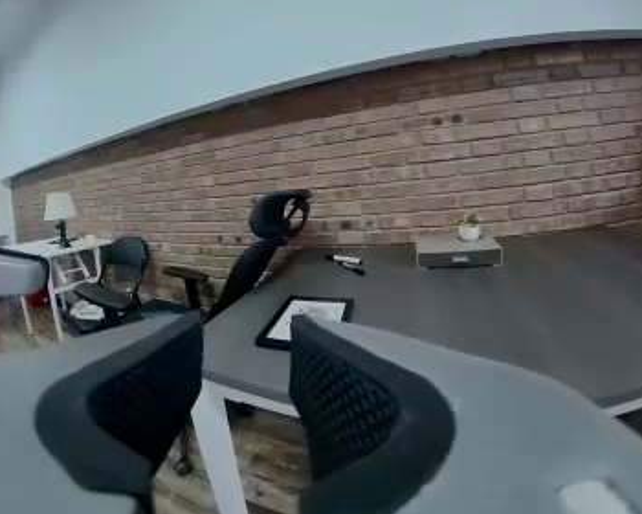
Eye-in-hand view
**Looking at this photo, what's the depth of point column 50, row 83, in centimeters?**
Approximately 124.5 centimeters.

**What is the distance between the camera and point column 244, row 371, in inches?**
Approximately 16.9 inches.

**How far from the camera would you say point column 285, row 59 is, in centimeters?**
Approximately 86.2 centimeters.

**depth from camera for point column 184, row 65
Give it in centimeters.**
Approximately 95.9 centimeters.

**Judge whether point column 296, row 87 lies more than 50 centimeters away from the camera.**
Yes.

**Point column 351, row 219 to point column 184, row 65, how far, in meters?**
Approximately 1.028 meters.

